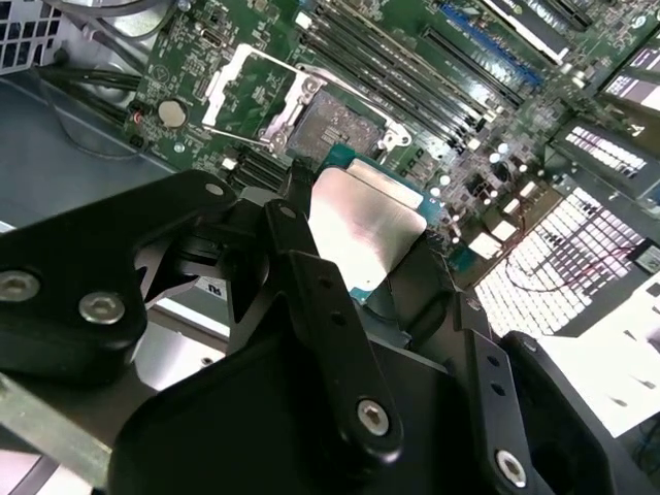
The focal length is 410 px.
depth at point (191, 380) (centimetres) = 6.5
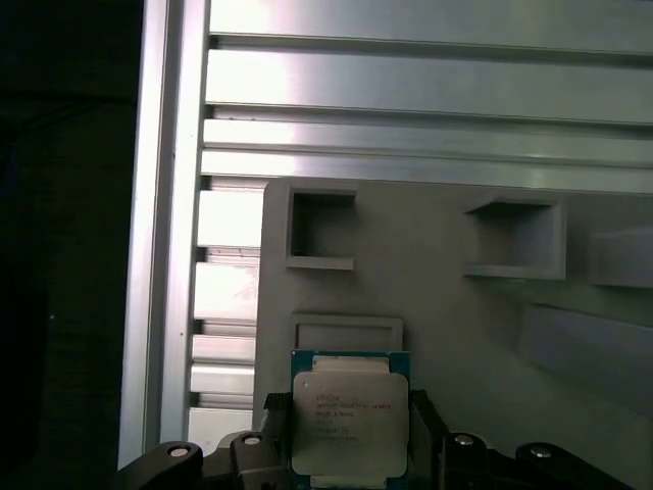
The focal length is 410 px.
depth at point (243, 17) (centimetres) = 22.7
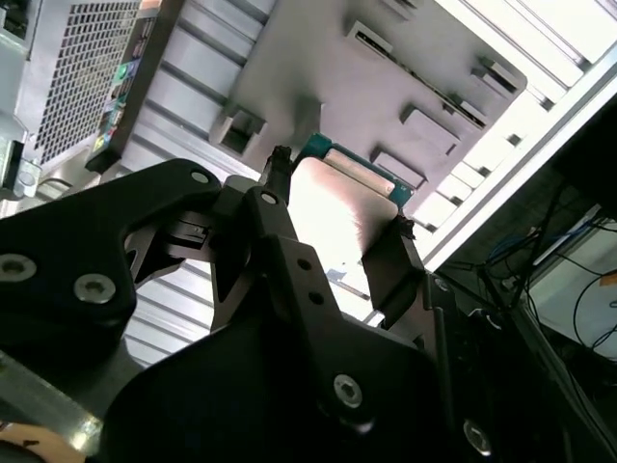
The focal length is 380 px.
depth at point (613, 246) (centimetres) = 123.6
